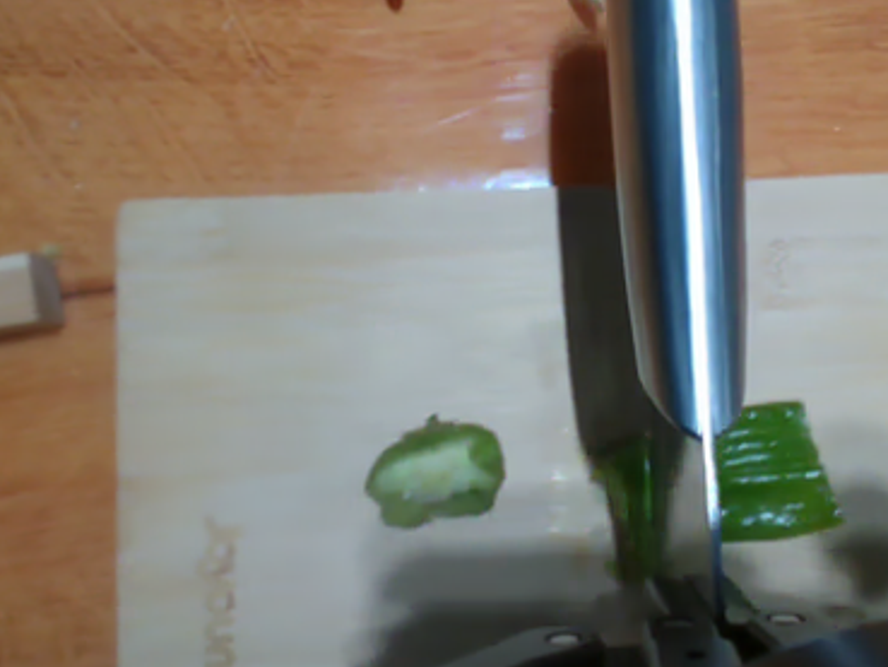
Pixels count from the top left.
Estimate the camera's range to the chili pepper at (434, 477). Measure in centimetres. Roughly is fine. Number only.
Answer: 29
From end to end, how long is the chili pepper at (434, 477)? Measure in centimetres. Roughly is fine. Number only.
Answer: 4
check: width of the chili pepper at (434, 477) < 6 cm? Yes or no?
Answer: yes
